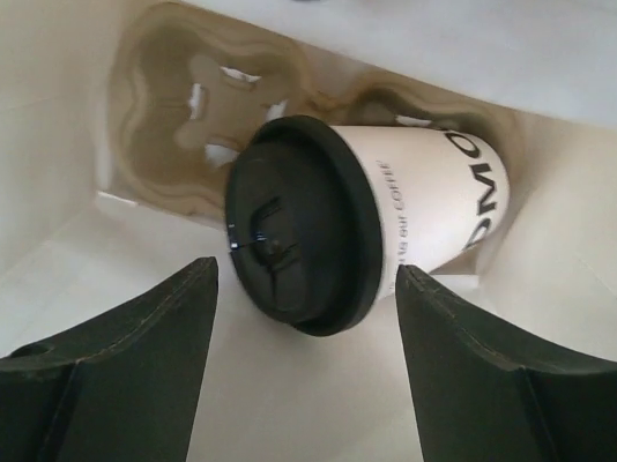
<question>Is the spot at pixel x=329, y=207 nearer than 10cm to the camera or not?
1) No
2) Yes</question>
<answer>1</answer>
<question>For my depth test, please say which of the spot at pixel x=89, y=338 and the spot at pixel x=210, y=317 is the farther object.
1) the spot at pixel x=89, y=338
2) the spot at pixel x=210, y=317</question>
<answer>2</answer>
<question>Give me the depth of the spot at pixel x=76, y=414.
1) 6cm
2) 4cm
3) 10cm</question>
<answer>1</answer>
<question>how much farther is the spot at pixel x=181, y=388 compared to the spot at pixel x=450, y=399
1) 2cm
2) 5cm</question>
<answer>1</answer>
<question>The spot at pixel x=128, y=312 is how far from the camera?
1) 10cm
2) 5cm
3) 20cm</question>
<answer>1</answer>
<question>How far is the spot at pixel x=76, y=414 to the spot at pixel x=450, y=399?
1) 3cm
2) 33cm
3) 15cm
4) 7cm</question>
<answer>4</answer>
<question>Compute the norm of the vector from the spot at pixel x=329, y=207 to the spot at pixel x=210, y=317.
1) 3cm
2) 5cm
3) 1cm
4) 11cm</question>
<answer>2</answer>
